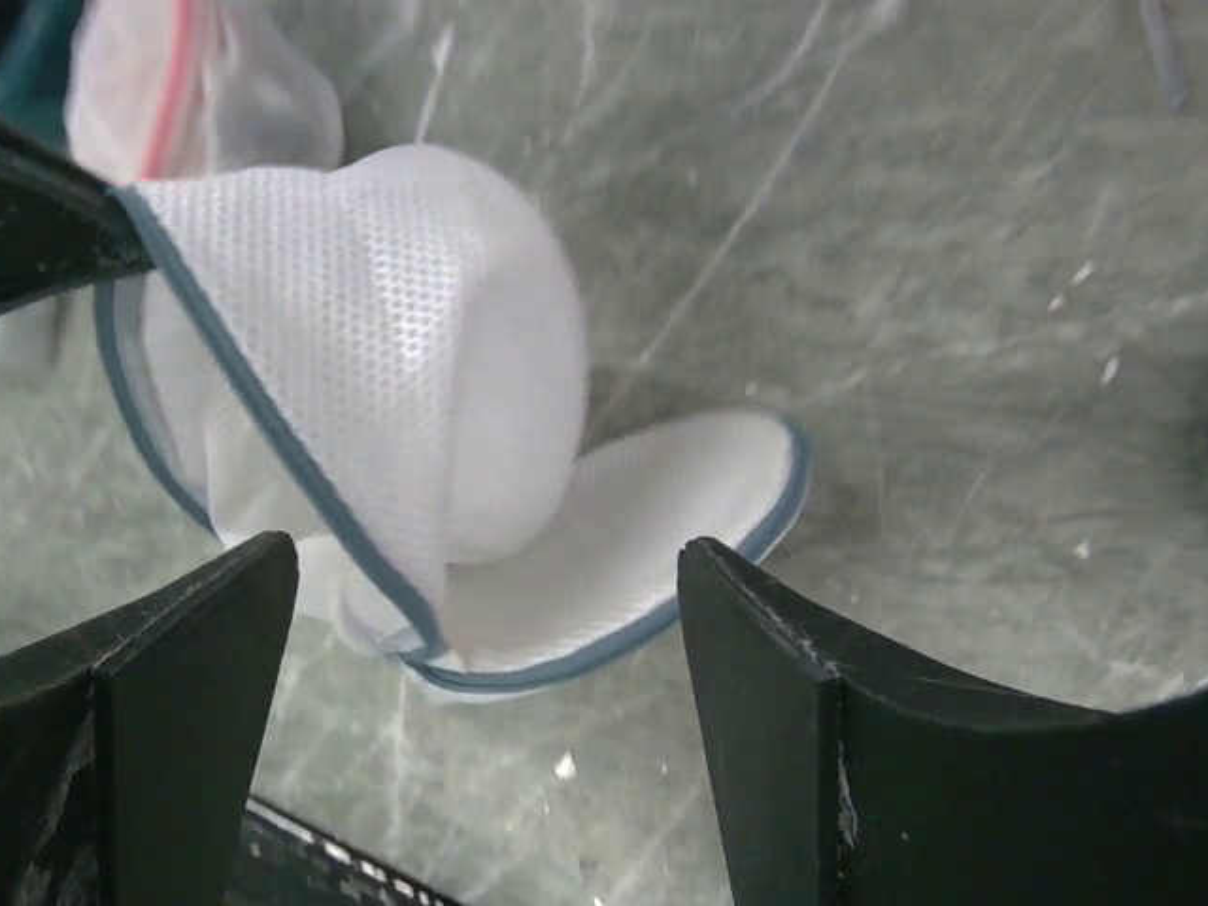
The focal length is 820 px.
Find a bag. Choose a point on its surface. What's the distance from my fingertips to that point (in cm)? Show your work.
Where the fingertips would meet: pixel (487, 552), depth ≈ 14.9 cm
Bag: pixel (201, 99), depth ≈ 39.5 cm
Forward = object depth - fingertip depth = 39.5 - 14.9 = 24.6 cm
Right of the fingertips ≈ -14.9 cm
Down from the fingertips ≈ -18.9 cm
Total distance = √(forward² + right² + down²) = √(24.6² + (-14.9)² + (-18.9)²) = 34.4 cm
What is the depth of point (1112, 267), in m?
0.303
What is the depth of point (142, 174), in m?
0.396
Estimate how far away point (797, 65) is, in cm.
37.2
